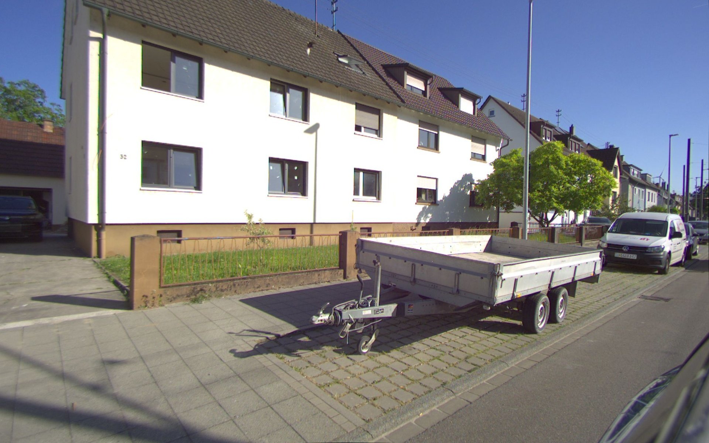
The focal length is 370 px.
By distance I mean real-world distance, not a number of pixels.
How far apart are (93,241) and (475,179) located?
747 inches

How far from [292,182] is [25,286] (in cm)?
1112

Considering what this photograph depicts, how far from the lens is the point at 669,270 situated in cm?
1059

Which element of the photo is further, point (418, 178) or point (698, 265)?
point (418, 178)

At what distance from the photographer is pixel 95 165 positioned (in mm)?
9558

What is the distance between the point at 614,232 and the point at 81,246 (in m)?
17.0

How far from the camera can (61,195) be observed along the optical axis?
63.4 feet

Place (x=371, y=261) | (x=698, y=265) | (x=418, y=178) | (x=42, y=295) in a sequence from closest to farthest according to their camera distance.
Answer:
(x=371, y=261), (x=42, y=295), (x=698, y=265), (x=418, y=178)

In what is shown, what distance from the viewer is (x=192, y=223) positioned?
11277 mm

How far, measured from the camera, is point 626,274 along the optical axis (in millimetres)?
10037

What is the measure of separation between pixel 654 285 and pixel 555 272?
590cm

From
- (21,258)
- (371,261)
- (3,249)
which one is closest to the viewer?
(371,261)

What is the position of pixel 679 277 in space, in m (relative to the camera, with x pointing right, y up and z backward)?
(8.97, -1.58, -9.97)

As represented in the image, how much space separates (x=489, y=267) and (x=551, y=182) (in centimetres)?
1505

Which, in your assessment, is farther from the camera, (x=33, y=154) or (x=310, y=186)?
(x=33, y=154)

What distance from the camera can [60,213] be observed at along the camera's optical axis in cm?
1932

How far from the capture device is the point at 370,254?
16.7ft

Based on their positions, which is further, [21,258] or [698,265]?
[698,265]

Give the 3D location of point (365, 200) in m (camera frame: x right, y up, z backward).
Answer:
(0.69, 0.70, -15.94)

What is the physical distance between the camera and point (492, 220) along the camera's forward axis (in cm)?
2332

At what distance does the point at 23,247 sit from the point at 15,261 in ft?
10.7

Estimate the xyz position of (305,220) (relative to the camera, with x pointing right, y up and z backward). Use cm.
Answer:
(-169, -11, -1386)

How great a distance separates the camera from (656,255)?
10451 mm
